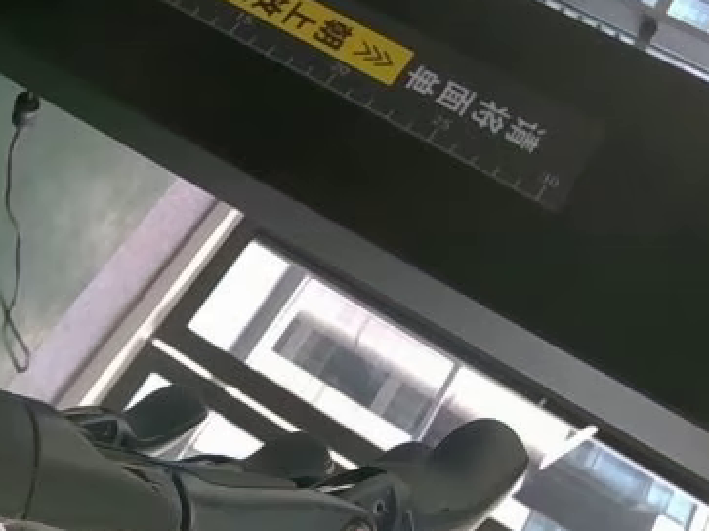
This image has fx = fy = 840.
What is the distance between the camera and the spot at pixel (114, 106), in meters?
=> Around 0.344 m
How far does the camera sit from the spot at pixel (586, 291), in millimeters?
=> Around 320 mm
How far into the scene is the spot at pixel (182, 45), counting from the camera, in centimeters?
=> Around 35.4 cm
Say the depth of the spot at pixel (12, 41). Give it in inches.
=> Around 13.8 in
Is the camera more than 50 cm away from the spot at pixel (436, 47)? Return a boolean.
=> False
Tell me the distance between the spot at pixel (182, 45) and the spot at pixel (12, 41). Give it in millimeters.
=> Around 74 mm
